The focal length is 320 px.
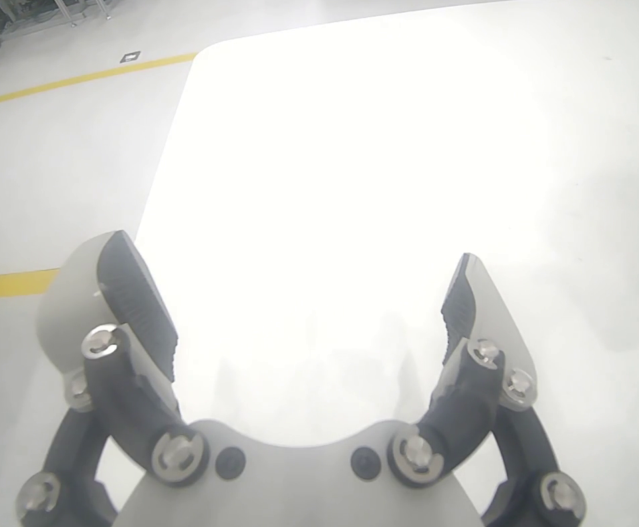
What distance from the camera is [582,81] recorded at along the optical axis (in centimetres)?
33.1

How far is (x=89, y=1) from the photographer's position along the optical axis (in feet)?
9.09

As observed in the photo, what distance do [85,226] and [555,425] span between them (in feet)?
5.43

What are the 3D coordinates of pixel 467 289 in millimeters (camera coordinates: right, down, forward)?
(49, 9, 109)

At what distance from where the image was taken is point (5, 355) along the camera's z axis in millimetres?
1081

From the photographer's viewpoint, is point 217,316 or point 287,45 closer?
point 217,316

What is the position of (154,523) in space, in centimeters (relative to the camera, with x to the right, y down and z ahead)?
(-2.8, 4.4, 5.3)

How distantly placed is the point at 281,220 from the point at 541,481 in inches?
9.37

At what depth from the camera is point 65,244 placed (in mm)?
1294

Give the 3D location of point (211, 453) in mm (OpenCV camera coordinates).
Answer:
(-21, 37, 62)

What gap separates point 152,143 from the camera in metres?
1.55

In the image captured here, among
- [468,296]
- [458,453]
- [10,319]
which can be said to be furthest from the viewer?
[10,319]

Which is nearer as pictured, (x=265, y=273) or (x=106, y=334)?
(x=106, y=334)

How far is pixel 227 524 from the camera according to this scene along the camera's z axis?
53 millimetres

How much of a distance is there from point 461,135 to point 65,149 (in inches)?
83.00

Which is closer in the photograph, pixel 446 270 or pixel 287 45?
pixel 446 270

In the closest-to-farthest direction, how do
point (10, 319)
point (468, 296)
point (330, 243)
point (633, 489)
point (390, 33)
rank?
point (468, 296), point (633, 489), point (330, 243), point (390, 33), point (10, 319)

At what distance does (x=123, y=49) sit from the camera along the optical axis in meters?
2.15

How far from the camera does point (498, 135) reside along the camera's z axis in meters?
0.30

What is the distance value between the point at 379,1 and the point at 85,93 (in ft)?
6.75

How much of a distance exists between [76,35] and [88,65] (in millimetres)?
768

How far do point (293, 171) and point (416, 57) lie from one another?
0.787 feet

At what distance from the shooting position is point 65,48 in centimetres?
234.8
